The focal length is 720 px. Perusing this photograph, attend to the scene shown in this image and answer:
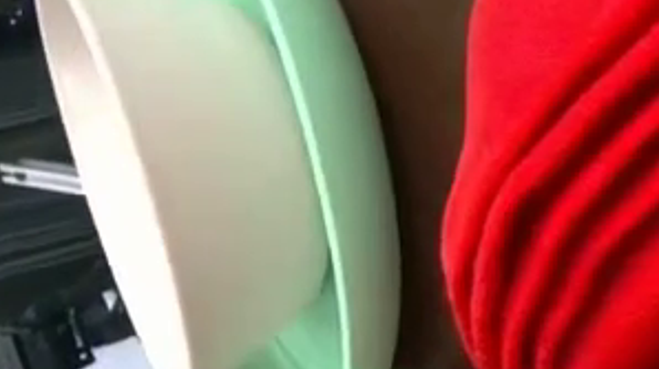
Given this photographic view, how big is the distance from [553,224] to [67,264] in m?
2.747

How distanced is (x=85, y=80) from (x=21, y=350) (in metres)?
0.562

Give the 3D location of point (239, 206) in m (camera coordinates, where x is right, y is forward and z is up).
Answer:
(-0.027, 0.229, -0.007)

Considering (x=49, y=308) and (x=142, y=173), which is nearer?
(x=142, y=173)

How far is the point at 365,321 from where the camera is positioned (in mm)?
203

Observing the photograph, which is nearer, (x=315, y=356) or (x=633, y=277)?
(x=633, y=277)

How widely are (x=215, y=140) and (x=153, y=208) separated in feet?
0.094

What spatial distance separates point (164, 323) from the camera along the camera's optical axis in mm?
333

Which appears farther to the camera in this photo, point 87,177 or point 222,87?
point 87,177

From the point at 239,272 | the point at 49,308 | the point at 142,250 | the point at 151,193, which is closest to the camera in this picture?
the point at 151,193

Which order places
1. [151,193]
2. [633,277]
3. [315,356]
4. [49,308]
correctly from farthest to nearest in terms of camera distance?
[49,308] → [315,356] → [151,193] → [633,277]

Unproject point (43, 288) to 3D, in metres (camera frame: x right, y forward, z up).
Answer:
(-0.984, 2.647, -0.369)

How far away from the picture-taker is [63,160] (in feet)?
2.389

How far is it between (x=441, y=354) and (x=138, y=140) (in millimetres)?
115

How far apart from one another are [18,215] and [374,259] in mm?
2578

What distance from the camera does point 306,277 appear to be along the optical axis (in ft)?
0.848

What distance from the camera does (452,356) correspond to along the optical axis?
22.9cm

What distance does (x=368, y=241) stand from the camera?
0.653 ft

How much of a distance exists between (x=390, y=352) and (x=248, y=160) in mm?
75

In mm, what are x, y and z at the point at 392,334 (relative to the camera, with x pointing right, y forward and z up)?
(20, 223, -48)

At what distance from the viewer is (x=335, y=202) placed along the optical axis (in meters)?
0.187

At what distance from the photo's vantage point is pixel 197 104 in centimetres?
22.5

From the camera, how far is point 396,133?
223 millimetres
